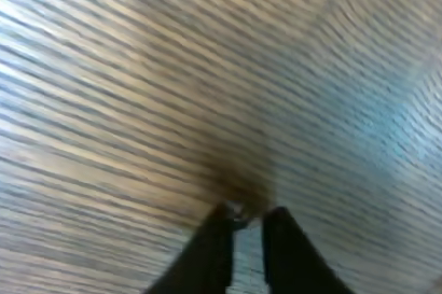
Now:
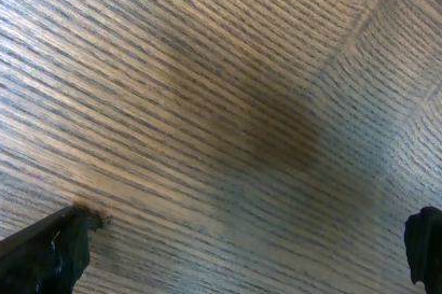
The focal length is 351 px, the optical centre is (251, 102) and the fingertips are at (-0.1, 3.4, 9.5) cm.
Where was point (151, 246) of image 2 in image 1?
[130, 235]
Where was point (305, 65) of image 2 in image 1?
[299, 12]
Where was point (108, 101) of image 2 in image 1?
[60, 69]
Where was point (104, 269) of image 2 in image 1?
[76, 264]
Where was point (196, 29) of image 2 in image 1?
out of view
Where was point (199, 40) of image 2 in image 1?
out of view
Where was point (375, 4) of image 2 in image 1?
out of view
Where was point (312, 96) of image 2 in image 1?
[309, 50]
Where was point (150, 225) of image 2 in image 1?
[128, 212]
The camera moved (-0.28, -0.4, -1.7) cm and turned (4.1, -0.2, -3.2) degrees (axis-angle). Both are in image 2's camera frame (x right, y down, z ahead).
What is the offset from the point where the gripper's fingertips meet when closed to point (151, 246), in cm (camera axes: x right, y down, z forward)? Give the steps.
Match in image 1: (130, 235)
Lens distortion: small
Without the rotation = (130, 235) rotated by (-4.1, 0.2, 3.2) degrees = (120, 257)
Shift in x = 120 - 151 = -31 px
Pixels from centre = 120 - 251 = -131 px
Depth = (focal length * move right - pixels from centre * move ahead) / shift = (351 * (-0.28) - (-131) * (-1.7)) / (-31) = (-98.28 - 222.7) / (-31) = -320.98 / (-31) = 10.4 cm
Right of the camera = (x - centre x) * depth / focal length = (151 - 251) * 10.4 / 351 = -3.0 cm
Down from the camera = (y - centre y) * depth / focal length = (246 - 102) * 10.4 / 351 = 4.3 cm
From the fingertips = (right, down, depth) - fingertips = (-3.0, 4.3, 10.4) - (-0.1, 3.4, 9.5) = (-2.9, 0.9, 0.9) cm
Between the fingers? maybe
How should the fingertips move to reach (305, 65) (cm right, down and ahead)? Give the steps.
Match in image 1: (299, 12)
Lens distortion: small
Without the rotation = (299, 12) rotated by (-4.1, 0.2, 3.2) degrees = (304, 41)
Shift in y = 41 - 65 = -24 px
Pixels from centre = 41 - 102 = -61 px
Depth = (focal length * move down - pixels from centre * move ahead) / shift = (351 * (-0.4) - (-61) * (-1.7)) / (-24) = (-140.4 - 103.7) / (-24) = -244.1 / (-24) = 10.2 cm
Right of the camera = (x - centre x) * depth / focal length = (305 - 251) * 10.2 / 351 = 1.6 cm
Down from the camera = (y - centre y) * depth / focal length = (65 - 102) * 10.2 / 351 = -1.1 cm
From the fingertips = (right, down, depth) - fingertips = (1.6, -1.1, 10.2) - (-0.1, 3.4, 9.5) = (1.7, -4.5, 0.7) cm
Between the fingers? no
